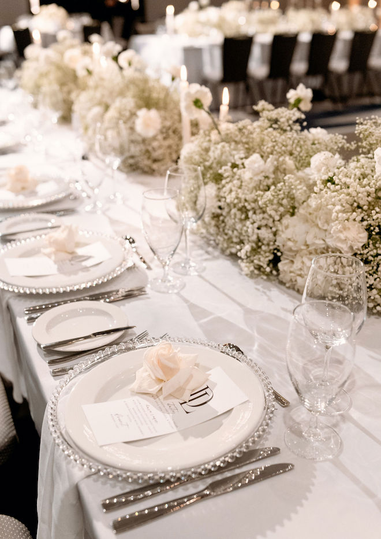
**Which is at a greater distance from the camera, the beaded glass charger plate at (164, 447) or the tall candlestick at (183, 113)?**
tall candlestick

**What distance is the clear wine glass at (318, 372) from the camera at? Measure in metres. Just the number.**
1.079

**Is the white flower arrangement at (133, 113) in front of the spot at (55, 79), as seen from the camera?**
Yes

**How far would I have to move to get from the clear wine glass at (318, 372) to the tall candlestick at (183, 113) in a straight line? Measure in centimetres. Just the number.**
101.1

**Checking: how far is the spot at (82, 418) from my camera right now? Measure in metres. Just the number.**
1.111

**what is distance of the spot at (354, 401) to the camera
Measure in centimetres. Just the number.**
121.1

